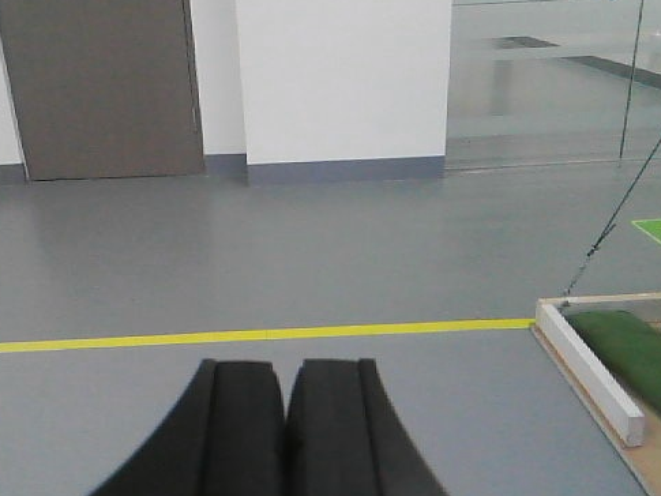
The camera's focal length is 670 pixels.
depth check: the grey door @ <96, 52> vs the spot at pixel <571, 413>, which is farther grey door @ <96, 52>
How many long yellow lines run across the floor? Just one
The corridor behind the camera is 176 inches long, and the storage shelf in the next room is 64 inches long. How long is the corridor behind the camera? The corridor behind the camera is 176 inches long.
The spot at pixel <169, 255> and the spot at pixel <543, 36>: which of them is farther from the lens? spot at pixel <543, 36>
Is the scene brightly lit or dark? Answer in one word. Bright
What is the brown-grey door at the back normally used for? Entering or leaving a room
